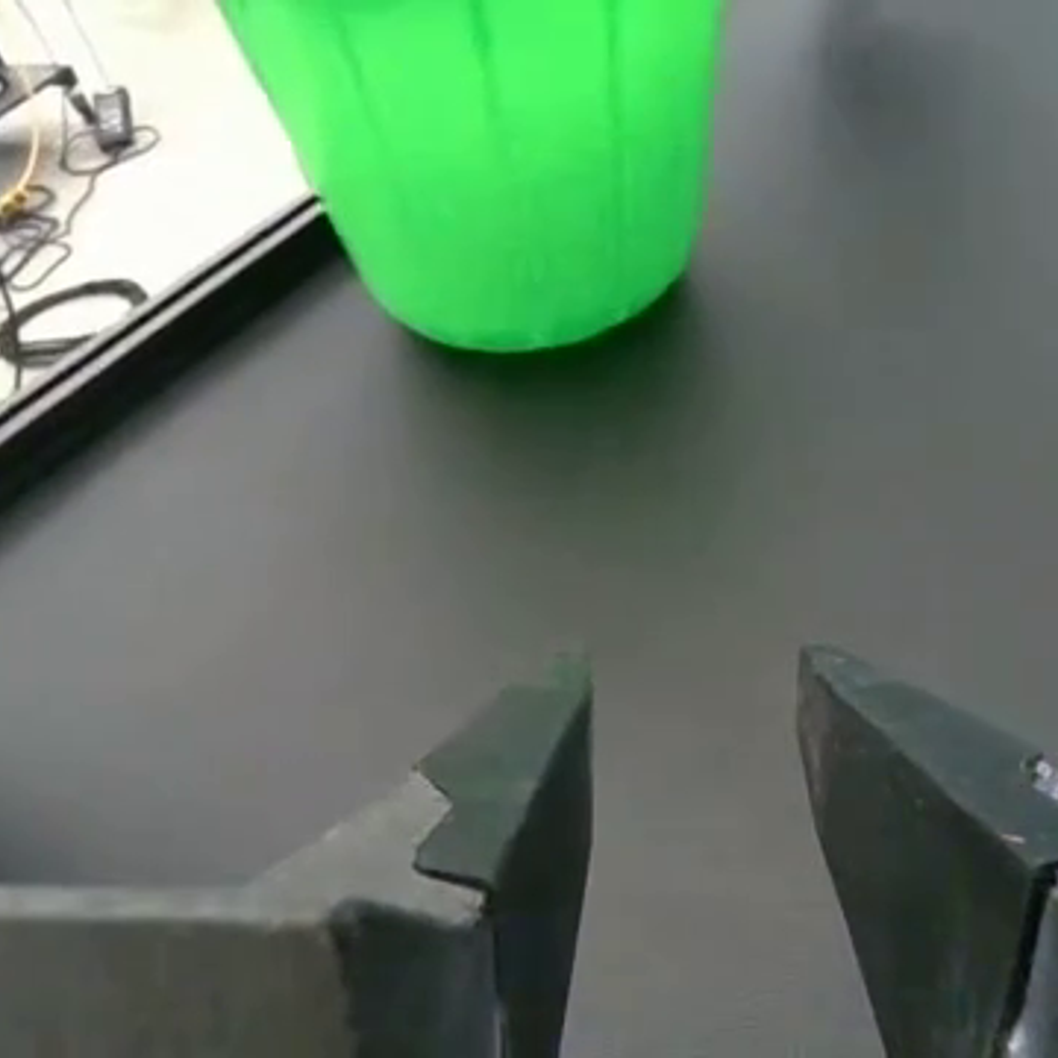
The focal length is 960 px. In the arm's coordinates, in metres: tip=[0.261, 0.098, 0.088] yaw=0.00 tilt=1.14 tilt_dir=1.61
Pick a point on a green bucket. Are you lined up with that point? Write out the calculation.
Green bucket: pixel (495, 163)
Spot straight below the gripper: (705, 1004)
Offset right in the image ≈ -0.041 m
Offset up in the image ≈ 0.180 m
Image right, in the arm's axes = (cos(yaw), sin(yaw)) = (cos(0.00), sin(0.00)) = (1.000, 0.000)
Image up, in the arm's axes = (-sin(yaw), cos(yaw)) = (0.000, 1.000)
Move = offset right × image right + offset up × image up = -0.041 × (1.000, 0.000) + 0.180 × (0.000, 1.000) = (-0.041, 0.180) m
Goal = tip + move = (0.261, 0.098) + (-0.041, 0.180) = (0.220, 0.278) m
Distance to move = √((-0.041)² + 0.180²) = 0.185 m
Lined up (within 0.02 m)? 0.185 ≥ 0.02, so no
